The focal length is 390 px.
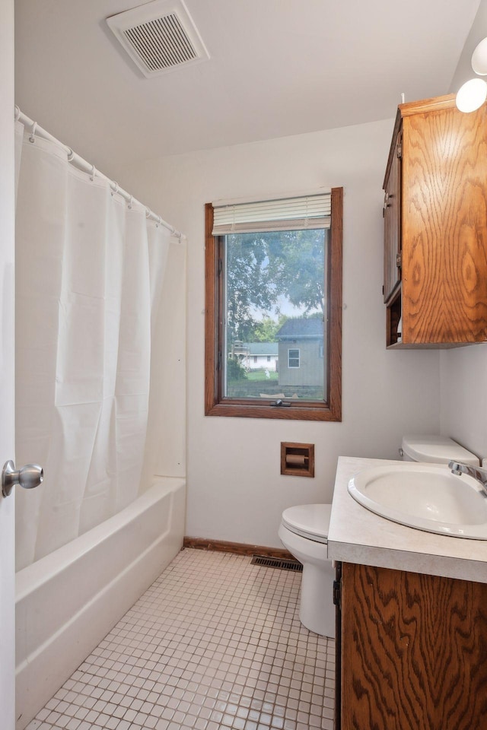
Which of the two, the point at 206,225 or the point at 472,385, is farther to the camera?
the point at 206,225

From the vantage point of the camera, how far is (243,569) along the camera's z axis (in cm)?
215

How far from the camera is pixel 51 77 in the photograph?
1.73 meters

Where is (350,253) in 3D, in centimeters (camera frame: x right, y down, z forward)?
(58, -61, 214)

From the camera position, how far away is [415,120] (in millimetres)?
1289

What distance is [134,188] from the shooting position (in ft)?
8.33

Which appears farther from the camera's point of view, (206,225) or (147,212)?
(206,225)

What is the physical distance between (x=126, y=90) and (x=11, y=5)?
1.10 metres

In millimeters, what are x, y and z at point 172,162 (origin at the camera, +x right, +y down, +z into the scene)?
(-443, -1264, 2449)

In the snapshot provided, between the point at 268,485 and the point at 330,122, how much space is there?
2.03 metres

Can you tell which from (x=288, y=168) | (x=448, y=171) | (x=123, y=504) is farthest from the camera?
(x=288, y=168)

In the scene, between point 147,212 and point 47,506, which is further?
point 147,212

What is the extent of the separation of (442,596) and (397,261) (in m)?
1.02

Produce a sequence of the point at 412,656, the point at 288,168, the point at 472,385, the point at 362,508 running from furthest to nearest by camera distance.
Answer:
1. the point at 288,168
2. the point at 472,385
3. the point at 362,508
4. the point at 412,656

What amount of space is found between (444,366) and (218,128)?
5.70 feet

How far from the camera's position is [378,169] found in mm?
2096

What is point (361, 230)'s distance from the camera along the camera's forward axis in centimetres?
212

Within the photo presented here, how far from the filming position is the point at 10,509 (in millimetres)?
839

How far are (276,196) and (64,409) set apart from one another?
1604 millimetres

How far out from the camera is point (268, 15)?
1424 mm

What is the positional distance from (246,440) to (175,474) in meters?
0.51

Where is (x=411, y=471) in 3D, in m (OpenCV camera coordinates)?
(0.57, 0.36, 1.35)

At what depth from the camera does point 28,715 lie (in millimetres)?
1215
